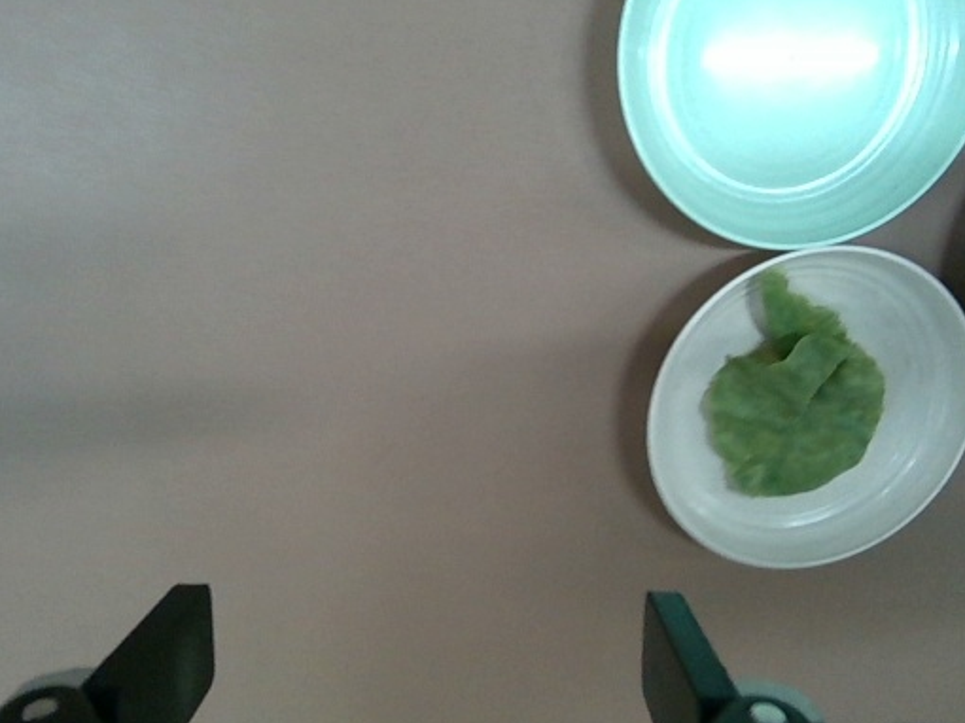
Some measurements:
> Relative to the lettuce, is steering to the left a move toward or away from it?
away from
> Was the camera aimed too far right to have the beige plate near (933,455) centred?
no
